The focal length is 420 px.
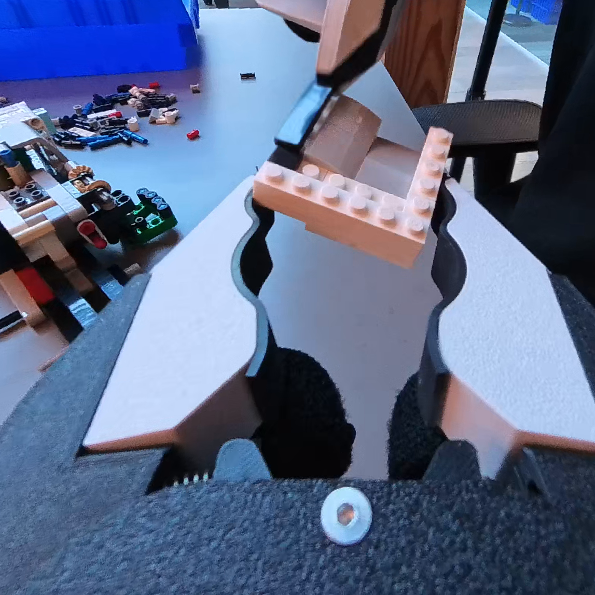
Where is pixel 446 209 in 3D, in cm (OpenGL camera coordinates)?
(4.2, 2.5, -11.0)

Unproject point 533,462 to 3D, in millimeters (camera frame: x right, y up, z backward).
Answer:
(34, -23, -61)

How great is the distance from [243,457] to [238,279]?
4.0 centimetres

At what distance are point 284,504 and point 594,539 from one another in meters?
0.036

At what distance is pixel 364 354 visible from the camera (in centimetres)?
21.7

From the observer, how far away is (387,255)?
0.369 feet

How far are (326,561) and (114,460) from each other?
0.034 m

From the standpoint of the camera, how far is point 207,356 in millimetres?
80

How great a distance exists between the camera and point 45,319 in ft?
0.805

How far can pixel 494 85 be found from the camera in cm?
194.4

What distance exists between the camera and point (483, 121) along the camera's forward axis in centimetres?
41.1

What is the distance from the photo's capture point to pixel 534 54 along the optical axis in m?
2.216

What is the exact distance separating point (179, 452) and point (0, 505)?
22mm

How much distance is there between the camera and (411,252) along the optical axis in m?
0.108

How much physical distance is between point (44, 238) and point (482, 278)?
0.723 ft

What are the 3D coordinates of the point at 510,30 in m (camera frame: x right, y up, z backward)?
(1.517, 1.905, -2.518)

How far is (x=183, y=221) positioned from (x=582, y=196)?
254mm

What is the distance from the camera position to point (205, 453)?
0.073m
